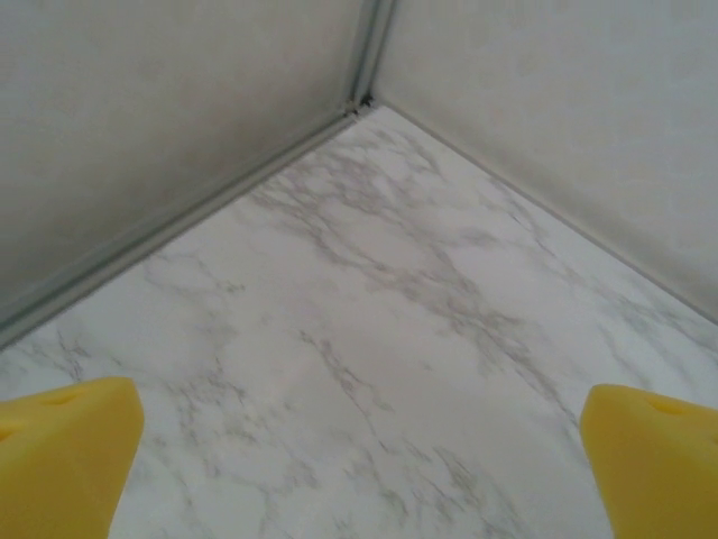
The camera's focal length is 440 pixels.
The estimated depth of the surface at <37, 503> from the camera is 3 inches.
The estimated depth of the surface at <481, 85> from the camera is 21 inches.
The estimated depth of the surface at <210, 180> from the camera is 18 inches.
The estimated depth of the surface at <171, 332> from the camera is 13 inches.
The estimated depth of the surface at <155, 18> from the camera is 12 inches.
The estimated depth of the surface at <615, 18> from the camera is 16 inches.
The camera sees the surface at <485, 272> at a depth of 18 inches.
